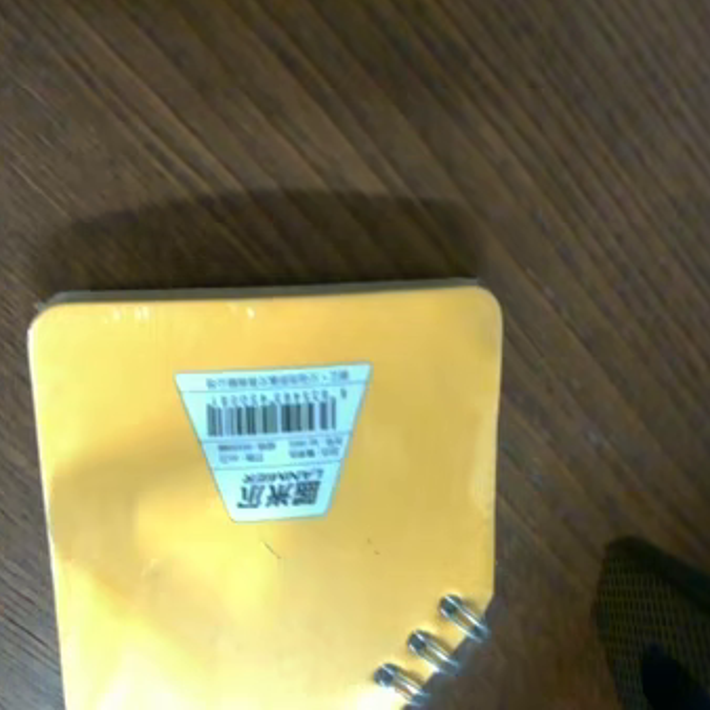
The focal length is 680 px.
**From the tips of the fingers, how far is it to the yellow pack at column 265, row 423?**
roughly 0.027 m

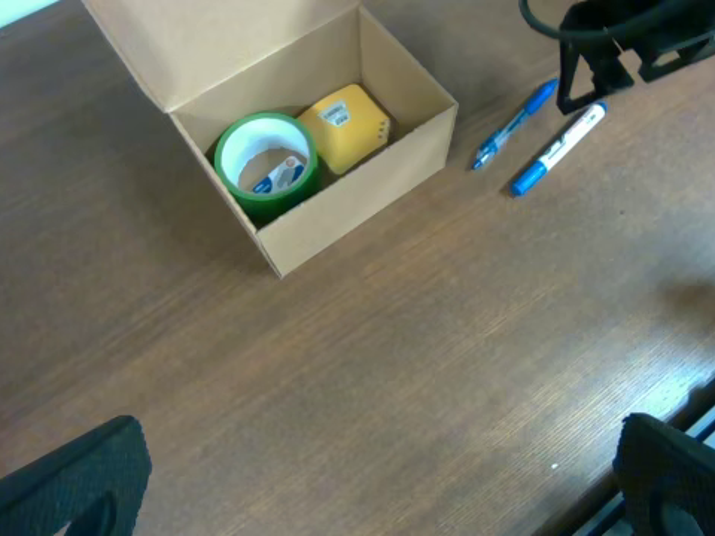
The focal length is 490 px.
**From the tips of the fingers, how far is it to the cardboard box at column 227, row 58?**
roughly 0.384 m

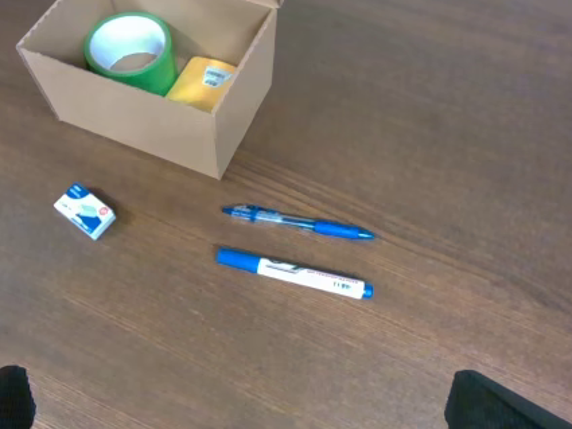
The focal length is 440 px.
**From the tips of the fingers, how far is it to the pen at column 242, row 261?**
roughly 0.295 m

